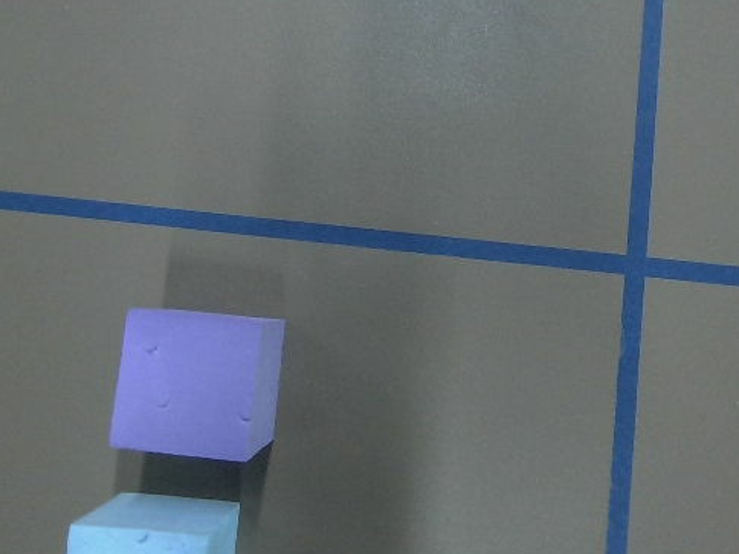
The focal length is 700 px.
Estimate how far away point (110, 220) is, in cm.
37.8
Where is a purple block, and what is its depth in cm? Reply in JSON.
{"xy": [200, 371], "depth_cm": 30.5}
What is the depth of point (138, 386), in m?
0.305
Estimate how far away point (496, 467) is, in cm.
34.8
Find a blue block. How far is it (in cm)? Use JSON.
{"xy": [139, 539], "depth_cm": 29.5}
